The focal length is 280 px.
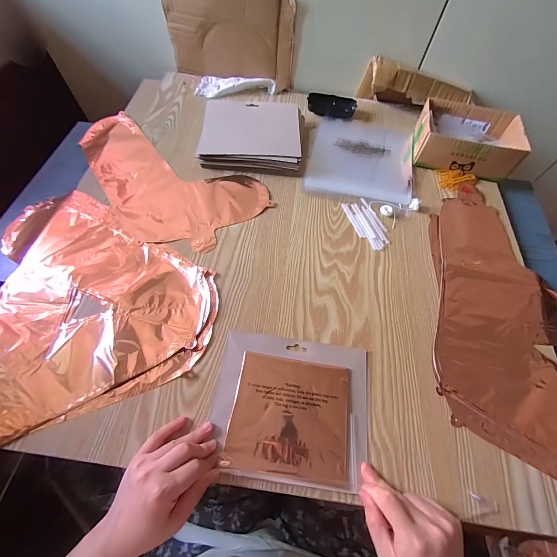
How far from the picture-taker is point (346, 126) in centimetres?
63.6

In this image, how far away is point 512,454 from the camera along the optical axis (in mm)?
337

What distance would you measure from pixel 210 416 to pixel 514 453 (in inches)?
14.74

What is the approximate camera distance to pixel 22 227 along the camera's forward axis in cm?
49.8

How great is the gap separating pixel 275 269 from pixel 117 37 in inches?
38.05

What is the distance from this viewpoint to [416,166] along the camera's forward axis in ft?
1.926

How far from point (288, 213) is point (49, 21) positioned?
0.871m

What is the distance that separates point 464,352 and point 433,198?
303 mm

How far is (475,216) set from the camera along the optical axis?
51.7 cm

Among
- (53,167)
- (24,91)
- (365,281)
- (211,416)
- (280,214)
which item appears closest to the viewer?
(211,416)

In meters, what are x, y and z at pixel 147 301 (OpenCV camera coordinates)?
(-0.195, 0.034, 0.416)

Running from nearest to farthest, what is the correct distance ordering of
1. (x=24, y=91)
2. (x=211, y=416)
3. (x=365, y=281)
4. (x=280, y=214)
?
1. (x=211, y=416)
2. (x=365, y=281)
3. (x=280, y=214)
4. (x=24, y=91)

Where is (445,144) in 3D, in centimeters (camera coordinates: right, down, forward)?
(31.5, -25.4, 52.6)

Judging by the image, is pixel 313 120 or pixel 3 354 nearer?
pixel 3 354

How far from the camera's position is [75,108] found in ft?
3.286

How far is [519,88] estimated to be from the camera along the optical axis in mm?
651

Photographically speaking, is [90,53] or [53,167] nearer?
[53,167]

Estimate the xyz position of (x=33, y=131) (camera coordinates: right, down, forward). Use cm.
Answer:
(-76.4, -45.8, 86.7)

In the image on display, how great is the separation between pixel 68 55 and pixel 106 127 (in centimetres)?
41.8

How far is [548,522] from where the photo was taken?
12.21 inches

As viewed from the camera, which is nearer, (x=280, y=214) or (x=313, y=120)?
(x=280, y=214)

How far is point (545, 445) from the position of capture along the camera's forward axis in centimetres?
34.3

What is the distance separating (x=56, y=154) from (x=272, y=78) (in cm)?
52.5
